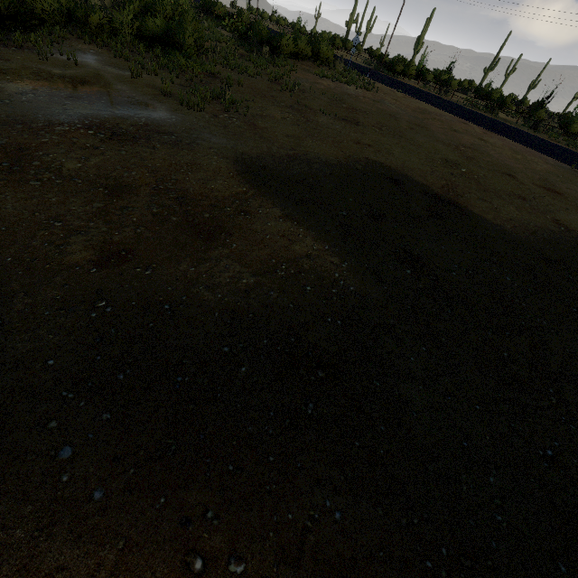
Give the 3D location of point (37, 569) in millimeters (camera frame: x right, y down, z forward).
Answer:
(-1501, 1673, 1725)

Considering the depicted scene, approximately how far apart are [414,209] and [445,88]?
36.8 meters

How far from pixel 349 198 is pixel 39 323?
20.1 ft

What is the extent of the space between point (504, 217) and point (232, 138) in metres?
8.03

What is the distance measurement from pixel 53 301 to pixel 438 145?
1518 cm

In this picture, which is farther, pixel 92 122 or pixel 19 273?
pixel 92 122

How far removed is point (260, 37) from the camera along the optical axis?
896 inches

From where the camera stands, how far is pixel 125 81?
33.3 feet

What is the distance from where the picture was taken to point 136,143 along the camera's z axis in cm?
645

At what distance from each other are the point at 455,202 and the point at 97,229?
879 centimetres

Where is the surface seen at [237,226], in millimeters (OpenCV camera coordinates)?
(-870, -1070, 4926)

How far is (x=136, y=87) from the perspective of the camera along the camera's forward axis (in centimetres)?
992

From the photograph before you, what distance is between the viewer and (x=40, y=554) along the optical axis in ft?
5.82

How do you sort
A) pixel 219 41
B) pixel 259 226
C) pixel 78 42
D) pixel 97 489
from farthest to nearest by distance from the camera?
pixel 219 41 → pixel 78 42 → pixel 259 226 → pixel 97 489

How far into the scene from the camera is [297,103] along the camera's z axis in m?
13.4

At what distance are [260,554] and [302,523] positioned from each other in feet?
1.19

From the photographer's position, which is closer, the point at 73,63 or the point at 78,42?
the point at 73,63

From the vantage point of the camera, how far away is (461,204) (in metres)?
8.33

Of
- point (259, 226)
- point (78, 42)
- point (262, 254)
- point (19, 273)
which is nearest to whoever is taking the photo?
point (19, 273)

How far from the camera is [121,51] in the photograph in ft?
42.1

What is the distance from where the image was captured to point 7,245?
358cm

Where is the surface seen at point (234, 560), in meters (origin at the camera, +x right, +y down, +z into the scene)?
(-0.36, 1.81, 1.92)

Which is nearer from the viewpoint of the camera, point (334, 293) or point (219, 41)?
point (334, 293)
